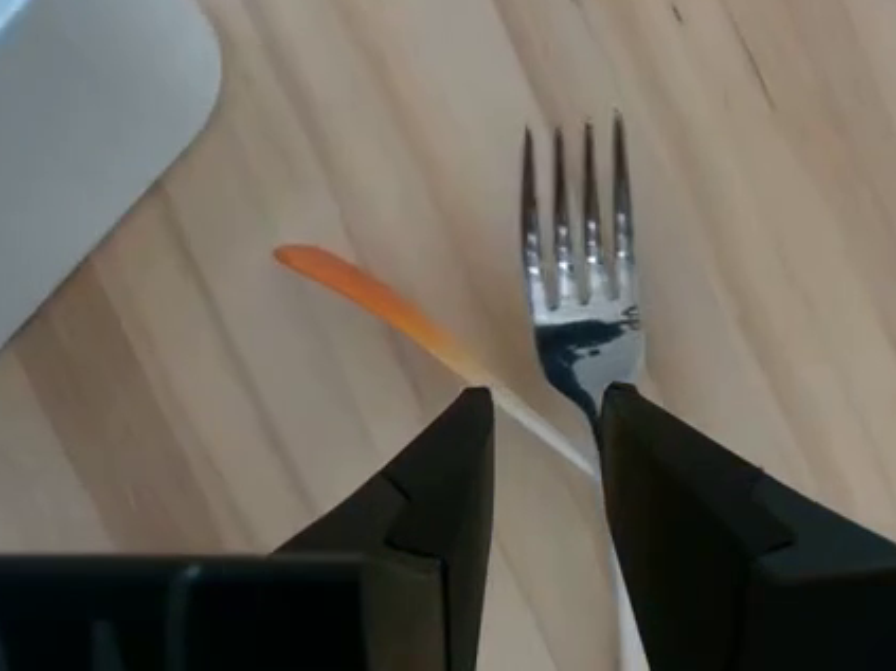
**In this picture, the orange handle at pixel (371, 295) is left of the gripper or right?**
Left.

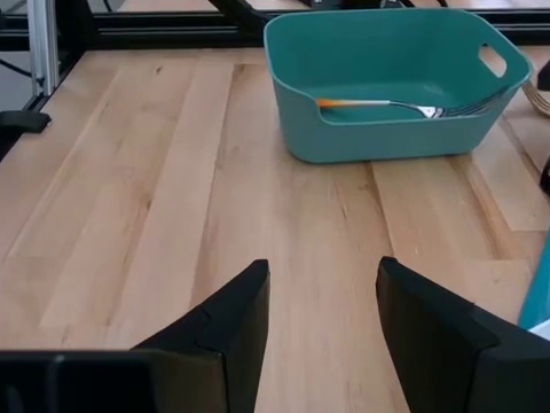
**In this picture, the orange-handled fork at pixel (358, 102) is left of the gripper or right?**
Right.

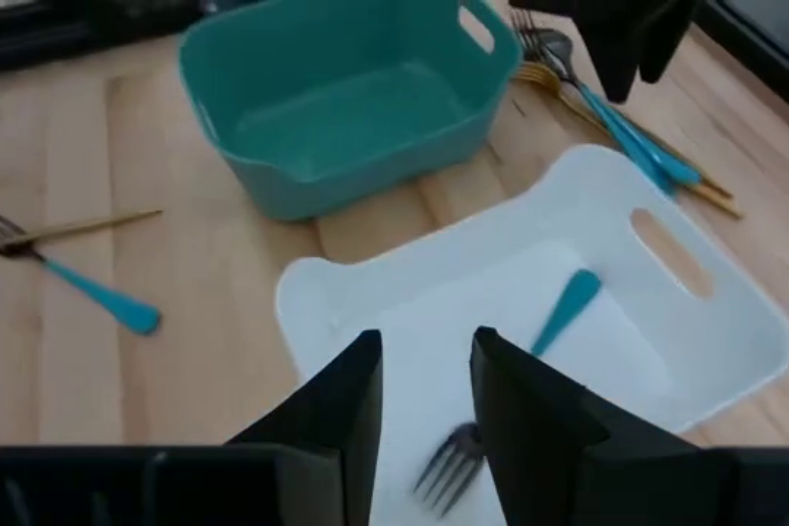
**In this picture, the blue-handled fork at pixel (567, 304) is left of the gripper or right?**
Right.

